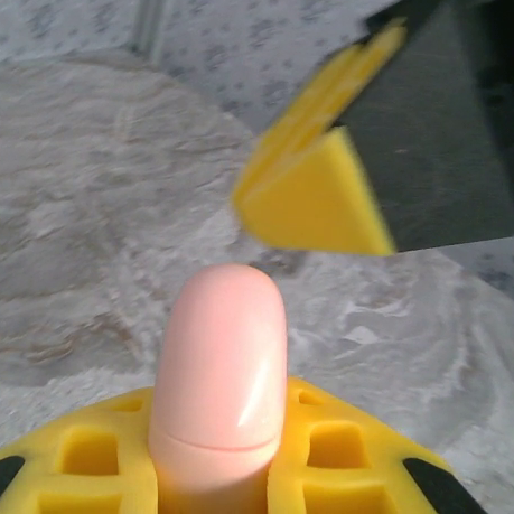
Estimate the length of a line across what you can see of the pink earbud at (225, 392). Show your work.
True span ≈ 1.9 cm
Opposite edges: (155, 383), (284, 400)
Span in the image = √((284 − 155)² + (400 − 383)²) = 130 px
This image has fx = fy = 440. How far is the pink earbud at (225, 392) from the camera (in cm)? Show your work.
Depth = focal length × true span / span in the image = 440 × 1.9 / 130 = 6.4 cm
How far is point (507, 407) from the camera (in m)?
0.39
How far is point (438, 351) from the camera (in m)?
0.41
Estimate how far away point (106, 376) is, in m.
0.29
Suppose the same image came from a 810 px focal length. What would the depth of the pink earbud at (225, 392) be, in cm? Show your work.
Depth = focal length × true span / span in the image = 810 × 1.9 / 130 = 11.8 cm
